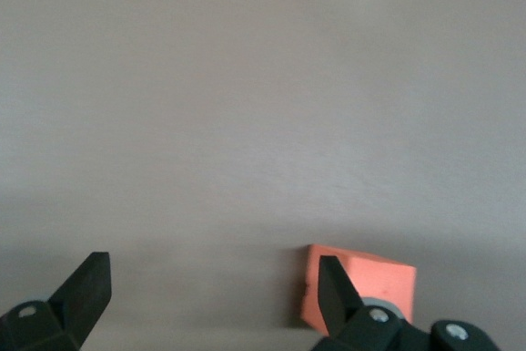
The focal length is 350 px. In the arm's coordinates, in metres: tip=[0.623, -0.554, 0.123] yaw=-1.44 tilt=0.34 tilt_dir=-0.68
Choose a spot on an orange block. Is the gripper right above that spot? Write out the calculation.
Orange block: at (379, 277)
Going straight down, the gripper lands at: (187, 242)
Gap right in the image ~ 0.131 m
Gap up in the image ~ -0.024 m
Image right, in the arm's axes = (cos(yaw), sin(yaw)) = (cos(-1.44), sin(-1.44)) = (0.130, -0.991)
Image up, in the arm's axes = (-sin(yaw), cos(yaw)) = (0.991, 0.130)
Move = gap right * image right + gap up * image up = 0.131 * (0.130, -0.991) + (-0.024) * (0.991, 0.130) = (-0.007, -0.133) m
New position = tip + move = (0.623, -0.554) + (-0.007, -0.133) = (0.616, -0.687) m
Distance to move = sqrt((-0.007)**2 + (-0.133)**2) = 0.133 m
Lined up (within 0.02 m)? 0.133 >= 0.02, so no
